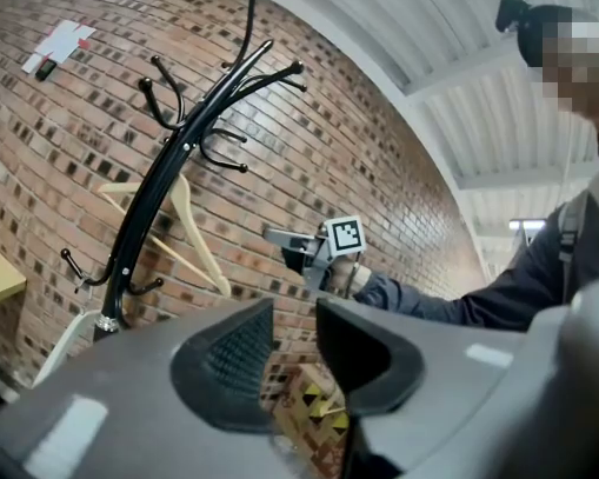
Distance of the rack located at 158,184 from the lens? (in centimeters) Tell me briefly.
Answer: 25.1 centimetres or so.
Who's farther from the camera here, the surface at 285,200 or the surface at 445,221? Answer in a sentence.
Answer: My answer is the surface at 445,221.
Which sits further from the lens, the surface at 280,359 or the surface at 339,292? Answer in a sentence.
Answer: The farther one is the surface at 280,359.
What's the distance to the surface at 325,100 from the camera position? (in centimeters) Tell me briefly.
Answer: 69.7 centimetres.
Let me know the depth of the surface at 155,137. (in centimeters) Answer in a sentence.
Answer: It's about 41.0 centimetres away.
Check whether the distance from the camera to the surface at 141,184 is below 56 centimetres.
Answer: yes
